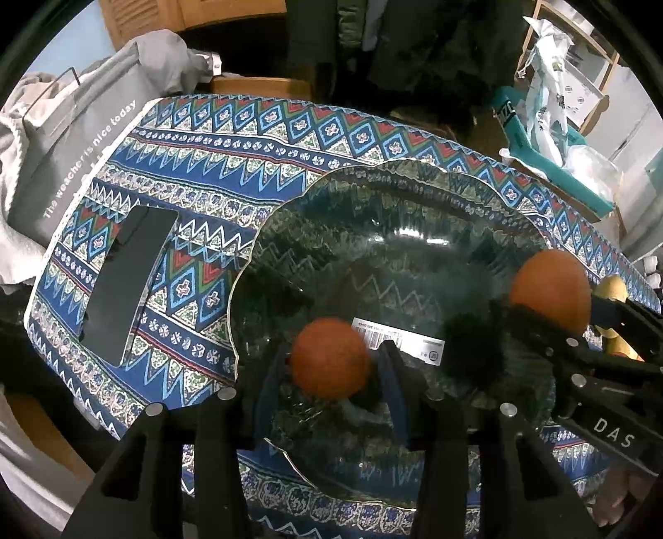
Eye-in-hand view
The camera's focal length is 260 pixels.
Query: How much distance separates the camera from pixel 427,191?
[A] 20 cm
[B] 12 cm
Result: A
Query: Estimate the distance between the camera and pixel 297,101.
[A] 113 cm
[B] 53 cm
[C] 25 cm
Result: C
Query: Work out whether pixel 420,456 or pixel 311,67 is the more distant one.
[A] pixel 420,456
[B] pixel 311,67
Result: B
Query: How far off is pixel 364,244 from pixel 359,119?
[A] 9 cm
[B] 15 cm
Result: B
Query: Pixel 166,326 vs pixel 359,119: is the first one nearer the camera?
[A] Yes
[B] No
Result: A
